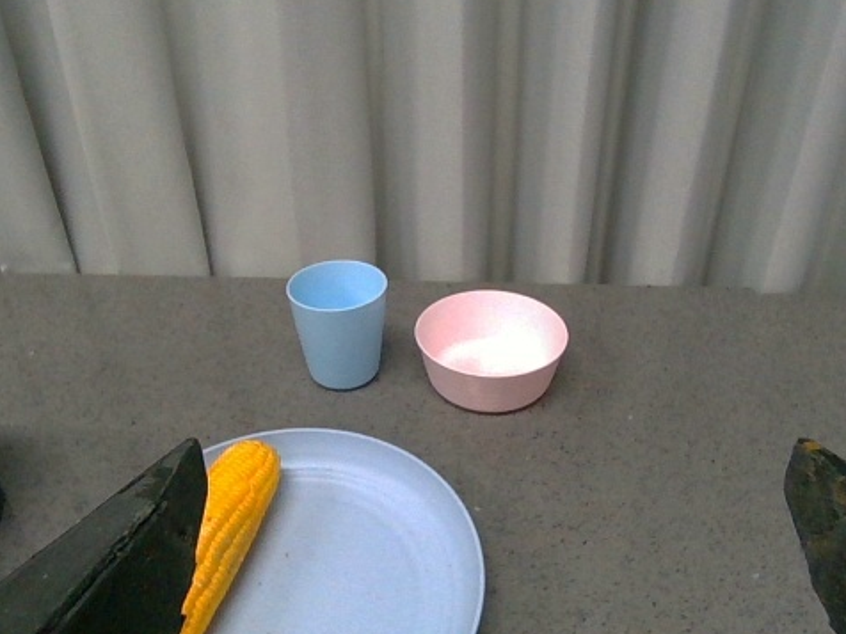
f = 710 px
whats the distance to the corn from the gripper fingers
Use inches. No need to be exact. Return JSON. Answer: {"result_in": 13}
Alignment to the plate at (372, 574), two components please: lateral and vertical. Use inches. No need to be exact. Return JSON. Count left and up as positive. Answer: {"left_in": 2, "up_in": -11}
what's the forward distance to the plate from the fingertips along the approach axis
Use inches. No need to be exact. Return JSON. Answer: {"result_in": 8}
